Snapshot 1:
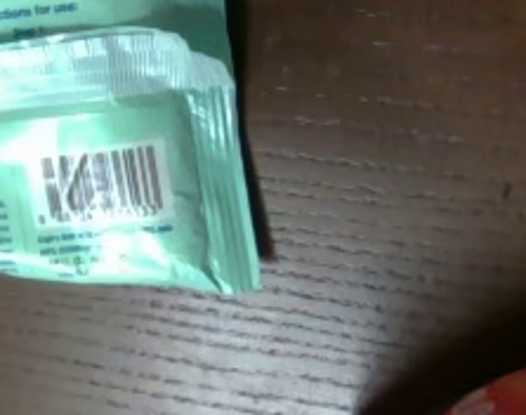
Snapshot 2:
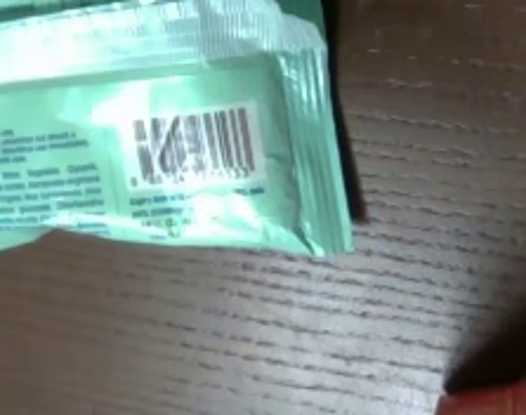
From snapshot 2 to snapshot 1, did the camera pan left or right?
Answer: right
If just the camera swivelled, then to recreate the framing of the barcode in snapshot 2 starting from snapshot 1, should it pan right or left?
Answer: left
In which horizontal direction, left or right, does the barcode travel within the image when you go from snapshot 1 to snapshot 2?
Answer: right
